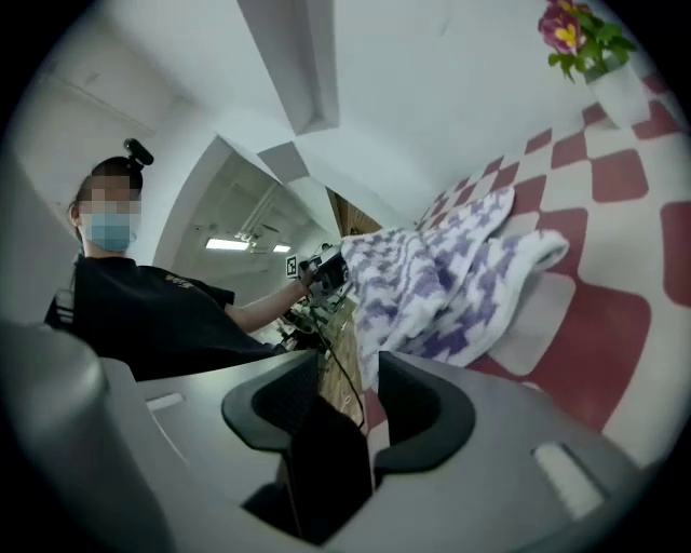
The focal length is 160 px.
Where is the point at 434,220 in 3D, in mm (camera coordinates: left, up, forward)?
(-277, 160, 463)

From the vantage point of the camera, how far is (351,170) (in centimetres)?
67.7

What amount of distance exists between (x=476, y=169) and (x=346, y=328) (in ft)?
12.208

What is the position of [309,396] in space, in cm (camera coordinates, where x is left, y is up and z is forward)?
(2.2, -7.6, 8.4)

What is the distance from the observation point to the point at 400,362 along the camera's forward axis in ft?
0.287

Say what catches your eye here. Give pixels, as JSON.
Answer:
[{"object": "towel", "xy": [444, 274]}]

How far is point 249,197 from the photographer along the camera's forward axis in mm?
2836

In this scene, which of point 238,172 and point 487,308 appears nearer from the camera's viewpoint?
point 487,308

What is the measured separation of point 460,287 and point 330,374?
2.962 metres

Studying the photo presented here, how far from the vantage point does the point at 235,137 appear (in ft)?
2.191

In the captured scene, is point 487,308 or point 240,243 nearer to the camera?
point 487,308

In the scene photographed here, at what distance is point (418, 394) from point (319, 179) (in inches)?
48.41

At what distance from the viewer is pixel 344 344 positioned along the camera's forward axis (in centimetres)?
303.7

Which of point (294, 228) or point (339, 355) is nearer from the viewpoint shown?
point (339, 355)

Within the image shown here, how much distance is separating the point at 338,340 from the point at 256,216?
10.496 ft

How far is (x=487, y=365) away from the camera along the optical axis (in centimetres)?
10.5

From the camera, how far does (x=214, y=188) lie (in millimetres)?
1940

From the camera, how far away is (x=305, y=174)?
1042mm
